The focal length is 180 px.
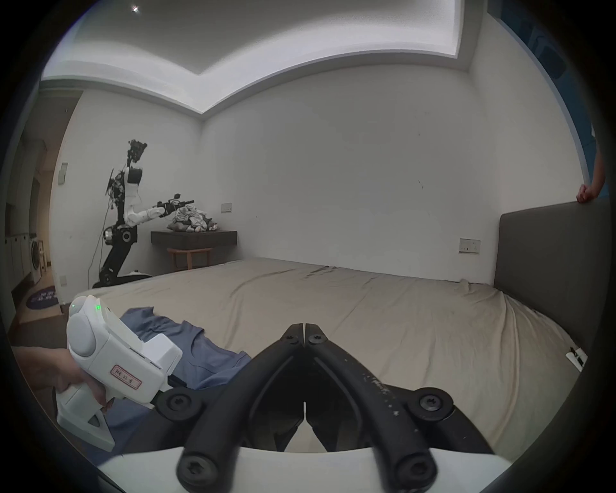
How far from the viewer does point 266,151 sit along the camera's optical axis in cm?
151.8

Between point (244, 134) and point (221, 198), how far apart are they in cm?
74.7

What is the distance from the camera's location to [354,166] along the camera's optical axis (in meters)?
1.219

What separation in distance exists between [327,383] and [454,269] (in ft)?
4.471

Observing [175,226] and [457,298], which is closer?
[457,298]

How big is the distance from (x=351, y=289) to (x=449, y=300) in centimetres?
50.5

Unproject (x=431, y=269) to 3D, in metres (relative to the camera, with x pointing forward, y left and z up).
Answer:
(1.061, -0.844, -0.151)

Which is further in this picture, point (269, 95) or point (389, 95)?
point (269, 95)

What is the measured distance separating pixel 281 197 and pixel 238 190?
1.778 ft

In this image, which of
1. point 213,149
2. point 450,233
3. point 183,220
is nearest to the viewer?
point 450,233

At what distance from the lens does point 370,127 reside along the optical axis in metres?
1.133

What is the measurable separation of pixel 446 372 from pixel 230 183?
6.847ft

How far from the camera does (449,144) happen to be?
90.1 cm

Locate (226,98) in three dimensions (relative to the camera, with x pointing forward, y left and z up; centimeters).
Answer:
(155.6, 97.3, 178.3)

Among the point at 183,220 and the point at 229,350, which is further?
the point at 183,220

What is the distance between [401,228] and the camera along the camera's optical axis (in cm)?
112.9

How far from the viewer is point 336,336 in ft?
1.564

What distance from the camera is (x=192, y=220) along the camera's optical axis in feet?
4.882

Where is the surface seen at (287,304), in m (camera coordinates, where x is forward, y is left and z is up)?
(0.688, 0.082, -0.223)

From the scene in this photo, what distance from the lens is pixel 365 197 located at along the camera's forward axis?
3.975 feet

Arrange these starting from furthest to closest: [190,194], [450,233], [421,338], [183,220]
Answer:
[190,194] → [183,220] → [450,233] → [421,338]

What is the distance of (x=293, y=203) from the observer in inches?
57.08

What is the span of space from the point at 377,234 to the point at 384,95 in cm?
114.6
